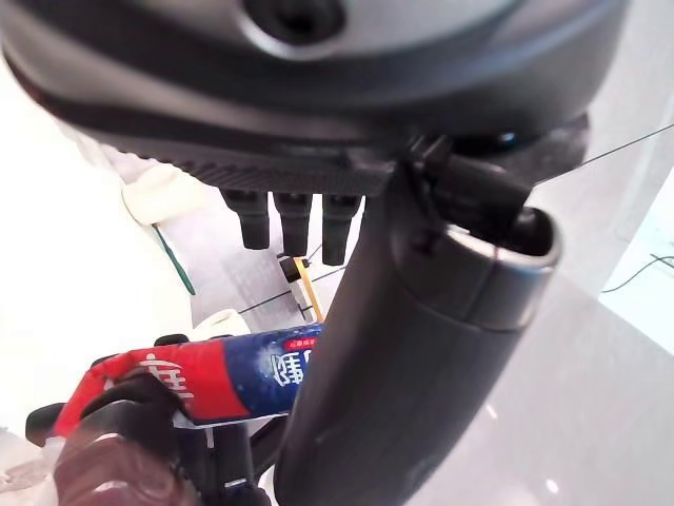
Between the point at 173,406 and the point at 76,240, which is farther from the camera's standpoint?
the point at 76,240

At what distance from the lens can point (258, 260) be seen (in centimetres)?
78.3

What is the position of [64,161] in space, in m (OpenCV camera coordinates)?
(-0.380, -0.142, 0.442)

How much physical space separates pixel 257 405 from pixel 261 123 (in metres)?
0.113

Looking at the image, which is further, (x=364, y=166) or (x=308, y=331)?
(x=308, y=331)

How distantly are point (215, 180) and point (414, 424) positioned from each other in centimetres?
7.0

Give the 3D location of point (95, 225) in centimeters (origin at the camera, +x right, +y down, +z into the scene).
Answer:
(-33.8, -5.4, 44.4)

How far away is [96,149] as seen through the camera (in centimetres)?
55.5

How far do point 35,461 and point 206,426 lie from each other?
0.159 metres

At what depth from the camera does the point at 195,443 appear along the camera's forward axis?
5.34 inches

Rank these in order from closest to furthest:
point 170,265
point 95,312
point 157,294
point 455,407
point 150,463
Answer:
1. point 455,407
2. point 150,463
3. point 95,312
4. point 157,294
5. point 170,265

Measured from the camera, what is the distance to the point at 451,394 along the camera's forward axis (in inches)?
2.52

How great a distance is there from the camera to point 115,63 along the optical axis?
0.150 ft

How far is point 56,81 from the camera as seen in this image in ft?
0.163

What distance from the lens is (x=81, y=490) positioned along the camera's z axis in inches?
3.03

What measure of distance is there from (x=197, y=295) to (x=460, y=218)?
2.630ft

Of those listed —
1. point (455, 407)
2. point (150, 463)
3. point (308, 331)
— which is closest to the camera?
point (455, 407)

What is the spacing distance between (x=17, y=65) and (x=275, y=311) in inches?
34.72

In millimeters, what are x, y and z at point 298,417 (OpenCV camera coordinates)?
(-10, 41, 84)

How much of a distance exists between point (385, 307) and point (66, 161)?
573mm

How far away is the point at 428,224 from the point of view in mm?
55

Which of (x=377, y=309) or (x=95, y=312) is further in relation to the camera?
(x=95, y=312)

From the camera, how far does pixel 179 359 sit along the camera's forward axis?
0.123 m
